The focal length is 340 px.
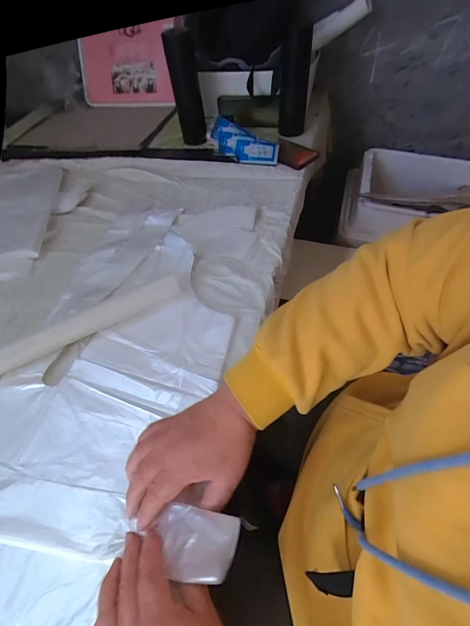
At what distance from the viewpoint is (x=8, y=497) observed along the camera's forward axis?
1.227ft

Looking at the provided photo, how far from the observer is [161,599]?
0.909ft

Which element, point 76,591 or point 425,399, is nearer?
point 425,399

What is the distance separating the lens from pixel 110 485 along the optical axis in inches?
14.78

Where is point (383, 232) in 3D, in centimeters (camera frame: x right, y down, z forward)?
(38.8, -21.2, 88.5)

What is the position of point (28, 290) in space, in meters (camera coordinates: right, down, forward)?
(-0.354, -0.038, 0.579)

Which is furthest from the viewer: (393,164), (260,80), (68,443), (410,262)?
(393,164)

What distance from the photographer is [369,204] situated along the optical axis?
2.705 feet

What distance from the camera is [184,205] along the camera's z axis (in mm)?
677

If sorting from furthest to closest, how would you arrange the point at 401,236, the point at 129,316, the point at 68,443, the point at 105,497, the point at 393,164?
the point at 393,164
the point at 129,316
the point at 68,443
the point at 105,497
the point at 401,236

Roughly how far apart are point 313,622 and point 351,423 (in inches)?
7.62

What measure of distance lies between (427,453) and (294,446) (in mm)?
301

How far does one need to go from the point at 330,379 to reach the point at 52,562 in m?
0.33

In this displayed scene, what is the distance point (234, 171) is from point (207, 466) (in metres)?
0.60

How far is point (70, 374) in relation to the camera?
46.0 centimetres

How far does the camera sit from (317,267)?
3.304 feet

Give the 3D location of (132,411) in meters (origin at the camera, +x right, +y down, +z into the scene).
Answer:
(-0.128, 0.123, 0.424)

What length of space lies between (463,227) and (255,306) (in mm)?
302

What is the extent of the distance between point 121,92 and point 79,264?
26.02 inches

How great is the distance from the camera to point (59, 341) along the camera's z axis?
0.49 metres

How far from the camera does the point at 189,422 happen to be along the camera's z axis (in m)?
0.35

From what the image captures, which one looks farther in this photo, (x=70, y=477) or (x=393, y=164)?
(x=393, y=164)

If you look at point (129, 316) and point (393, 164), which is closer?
point (129, 316)
